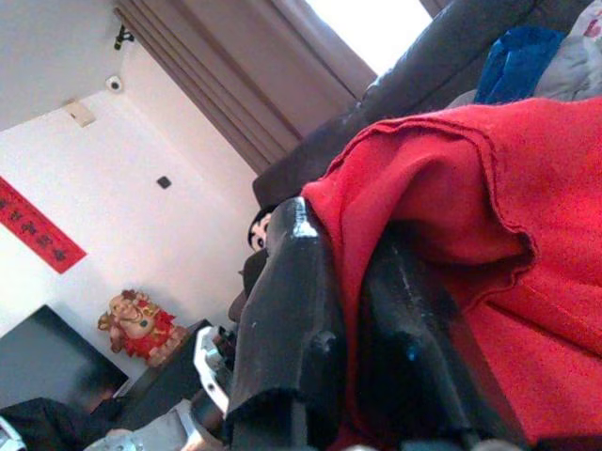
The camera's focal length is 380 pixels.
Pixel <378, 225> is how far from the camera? 6.5 centimeters
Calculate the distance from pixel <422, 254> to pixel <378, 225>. 1.9 centimeters
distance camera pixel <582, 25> 92.5 centimeters
